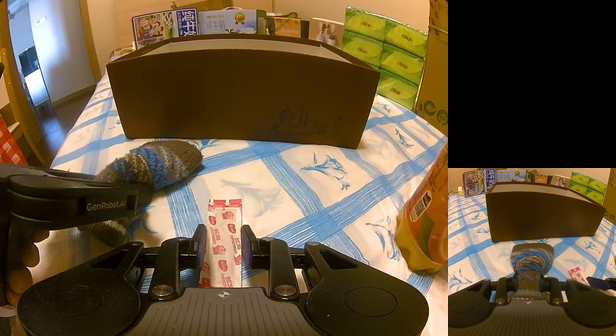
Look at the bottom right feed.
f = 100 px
which one is more distant the point at (569, 254) or the point at (556, 201) point at (569, 254)
The knitted sock at pixel (532, 257) closer than the bed at pixel (460, 245)? yes
If you stretched a string from the point at (489, 212) straight to the brown box at pixel (544, 217), how long would it be in inches? Just the number. 4.5
If I'm looking through this camera, how far away is the brown box at pixel (544, 217) in inches? Just the number. 7.9
Could you estimate how far the point at (483, 256) is from the camera in inches? Just the number. 7.3
Estimate the camera's range to the point at (545, 258). In inches, please. Just the number. 5.8
What's the camera depth reading for the point at (504, 279) in inches? Just the number. 3.8
